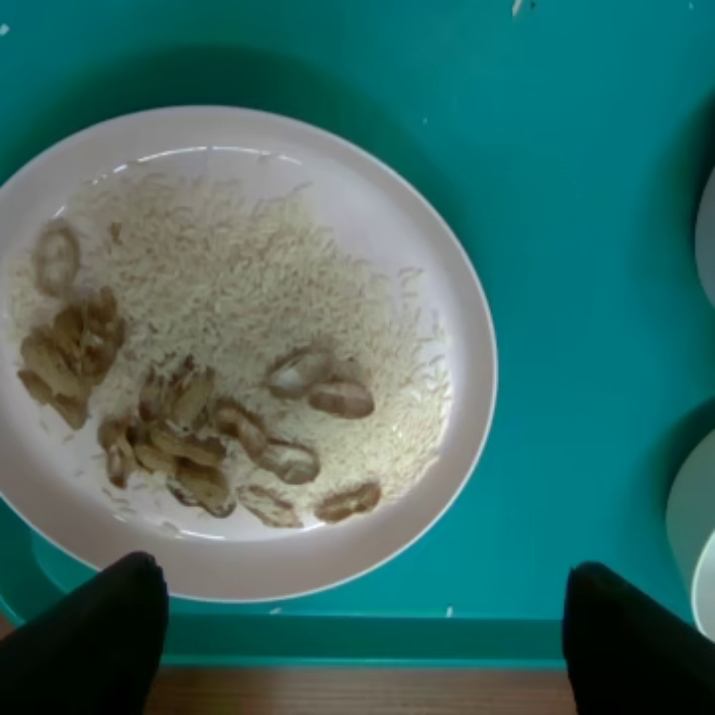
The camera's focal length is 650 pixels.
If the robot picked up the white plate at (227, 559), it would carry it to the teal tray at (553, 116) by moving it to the right in the frame.
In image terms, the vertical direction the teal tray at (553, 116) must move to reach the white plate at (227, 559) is down.
